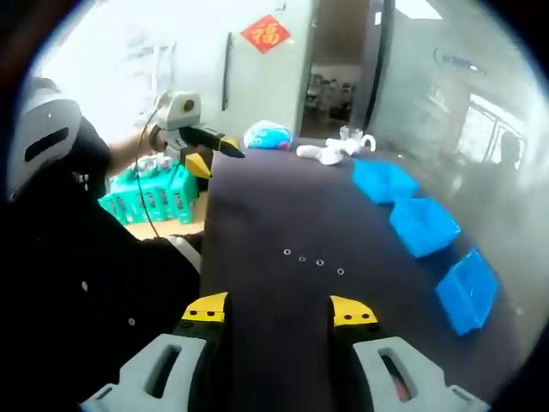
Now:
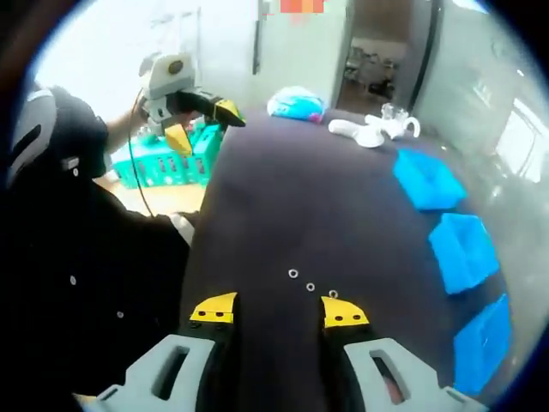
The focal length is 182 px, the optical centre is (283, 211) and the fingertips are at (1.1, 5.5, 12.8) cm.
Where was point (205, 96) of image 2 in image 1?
[210, 132]
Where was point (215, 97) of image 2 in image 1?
[219, 133]
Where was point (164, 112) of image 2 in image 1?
[180, 142]
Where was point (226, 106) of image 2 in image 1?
[228, 140]
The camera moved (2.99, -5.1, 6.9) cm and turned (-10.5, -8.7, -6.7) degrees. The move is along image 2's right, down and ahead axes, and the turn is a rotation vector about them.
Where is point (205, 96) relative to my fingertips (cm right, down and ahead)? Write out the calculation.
In image 1: (210, 132)
Lens distortion: too large to triangulate
Depth by eye ≈ 19.5 cm
Right of the camera ≈ -10.7 cm
Down from the camera ≈ -15.7 cm
From the fingertips = (right, down, depth) - fingertips = (-10.7, -15.7, 19.5) - (1.1, 5.5, 12.8) = (-11.8, -21.2, 6.7) cm
Between the fingers? no
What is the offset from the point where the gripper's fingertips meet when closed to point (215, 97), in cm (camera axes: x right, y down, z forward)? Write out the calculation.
In image 1: (219, 133)
Lens distortion: too large to triangulate
Depth by eye ≈ 20.1 cm
Right of the camera ≈ -9.3 cm
Down from the camera ≈ -15.7 cm
From the fingertips = (right, down, depth) - fingertips = (-9.3, -15.7, 20.1) - (1.1, 5.5, 12.8) = (-10.4, -21.2, 7.3) cm
Between the fingers? no
